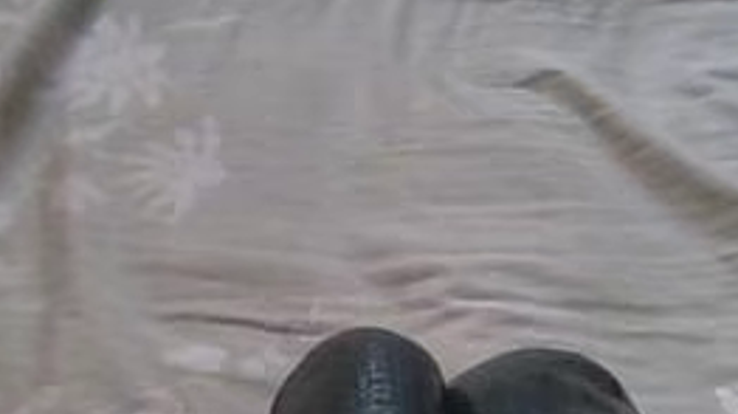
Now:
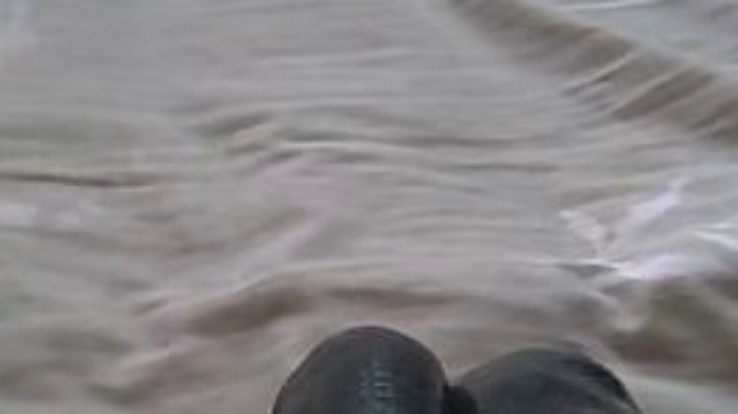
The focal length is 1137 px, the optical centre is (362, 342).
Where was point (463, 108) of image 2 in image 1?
[624, 272]
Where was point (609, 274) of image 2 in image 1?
out of view
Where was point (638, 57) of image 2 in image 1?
out of view
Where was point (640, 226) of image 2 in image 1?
out of view
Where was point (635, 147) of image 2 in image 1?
out of view
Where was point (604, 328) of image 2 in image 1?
out of view
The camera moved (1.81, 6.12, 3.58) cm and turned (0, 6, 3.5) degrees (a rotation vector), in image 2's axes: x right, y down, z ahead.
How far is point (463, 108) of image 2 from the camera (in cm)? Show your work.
Match in image 1: (624, 272)
Lens distortion: small
Without the rotation = (624, 272) rotated by (0, -6, -3.5) degrees = (497, 261)
Shift in y = 261 - 108 = 153 px
Pixels from centre = 261 - 342 = -81 px
Depth = (focal length * move down - pixels from centre * move ahead) / shift = (1137 * 6.12 - (-81) * 3.58) / 153 = (6958.44 - (-289.98)) / 153 = 7248.42 / 153 = 47.4 cm
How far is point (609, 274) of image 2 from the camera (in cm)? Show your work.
Match in image 1: out of view, so can't triangulate
Depth: about 39.2 cm
